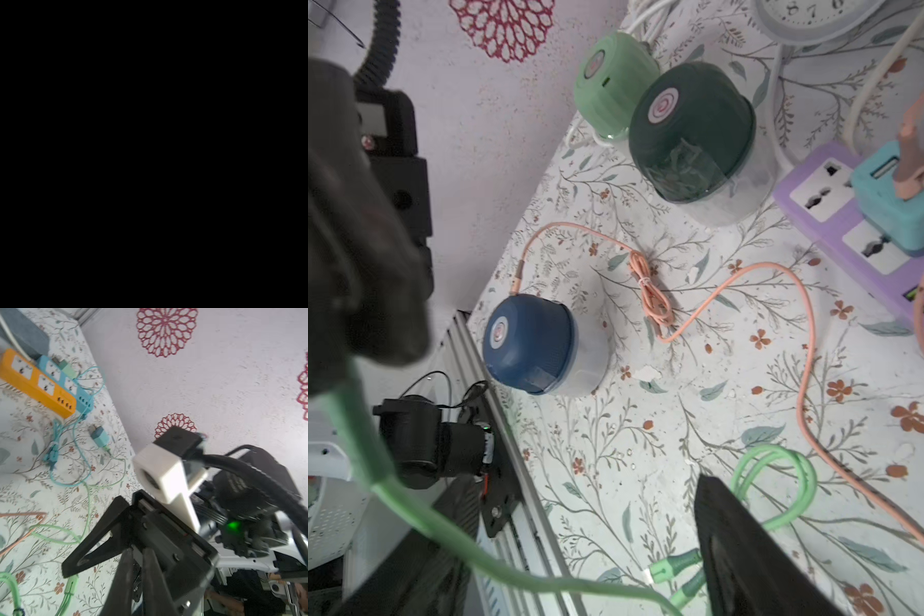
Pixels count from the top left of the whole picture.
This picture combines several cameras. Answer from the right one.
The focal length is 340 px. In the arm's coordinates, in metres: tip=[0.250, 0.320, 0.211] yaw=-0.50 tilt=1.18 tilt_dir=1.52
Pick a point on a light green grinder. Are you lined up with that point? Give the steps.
Light green grinder: at (610, 80)
Spot straight below the gripper: (815, 509)
Offset right in the image ≈ -0.043 m
Offset up in the image ≈ 0.333 m
Image right, in the arm's axes = (cos(yaw), sin(yaw)) = (cos(-0.50), sin(-0.50)) = (0.878, -0.479)
Image up, in the arm's axes = (-sin(yaw), cos(yaw)) = (0.479, 0.878)
Move = offset right × image right + offset up × image up = -0.043 × (0.878, -0.479) + 0.333 × (0.479, 0.878) = (0.122, 0.313) m
Goal = tip + move = (0.250, 0.320) + (0.122, 0.313) = (0.372, 0.633) m
Length of the move = √(0.122² + 0.313²) = 0.336 m
Lined up (within 0.02 m)? 0.336 ≥ 0.02, so no
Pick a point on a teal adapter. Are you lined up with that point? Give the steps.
Teal adapter: at (906, 208)
Spot straight below the gripper: (815, 509)
Offset right in the image ≈ 0.095 m
Offset up in the image ≈ 0.114 m
Image right, in the arm's axes = (cos(yaw), sin(yaw)) = (cos(-0.50), sin(-0.50)) = (0.878, -0.479)
Image up, in the arm's axes = (-sin(yaw), cos(yaw)) = (0.479, 0.878)
Move = offset right × image right + offset up × image up = 0.095 × (0.878, -0.479) + 0.114 × (0.479, 0.878) = (0.138, 0.055) m
Goal = tip + move = (0.250, 0.320) + (0.138, 0.055) = (0.388, 0.375) m
Length of the move = √(0.138² + 0.055²) = 0.149 m
Lined up (within 0.02 m)? 0.149 ≥ 0.02, so no
